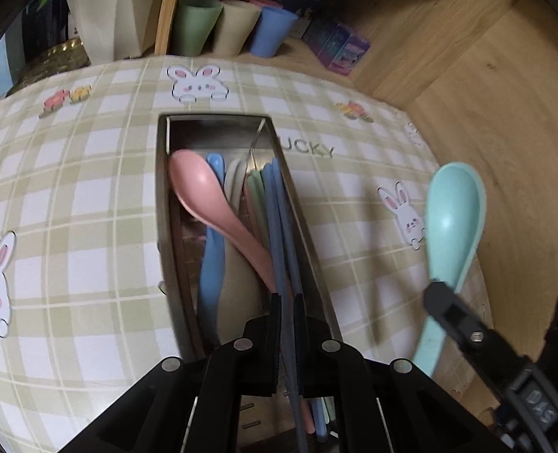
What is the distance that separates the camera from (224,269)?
14.4 cm

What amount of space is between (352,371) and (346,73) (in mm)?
592

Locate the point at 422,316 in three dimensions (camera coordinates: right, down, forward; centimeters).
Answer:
(16.7, 10.4, 22.0)

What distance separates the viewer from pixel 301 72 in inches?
15.41

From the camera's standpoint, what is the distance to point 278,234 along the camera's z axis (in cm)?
15.4

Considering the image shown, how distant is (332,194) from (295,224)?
0.10 metres

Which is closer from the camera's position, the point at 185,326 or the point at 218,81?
the point at 185,326

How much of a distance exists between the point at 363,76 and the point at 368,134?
229mm

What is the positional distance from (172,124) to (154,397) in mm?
180

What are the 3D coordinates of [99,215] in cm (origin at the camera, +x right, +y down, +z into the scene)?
(-13.9, -1.1, 14.2)

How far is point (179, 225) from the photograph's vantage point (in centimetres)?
16.0

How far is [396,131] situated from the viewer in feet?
1.28

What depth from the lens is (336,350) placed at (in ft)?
0.24

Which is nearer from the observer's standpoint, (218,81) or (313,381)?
(313,381)

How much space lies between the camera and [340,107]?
333 mm

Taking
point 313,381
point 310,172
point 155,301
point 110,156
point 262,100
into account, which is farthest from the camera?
point 262,100

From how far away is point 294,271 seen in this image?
0.15 meters

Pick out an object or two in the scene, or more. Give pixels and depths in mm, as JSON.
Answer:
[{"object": "steel tray", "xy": [163, 215], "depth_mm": 124}, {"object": "blue-grey chopstick", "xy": [284, 230], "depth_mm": 156}]
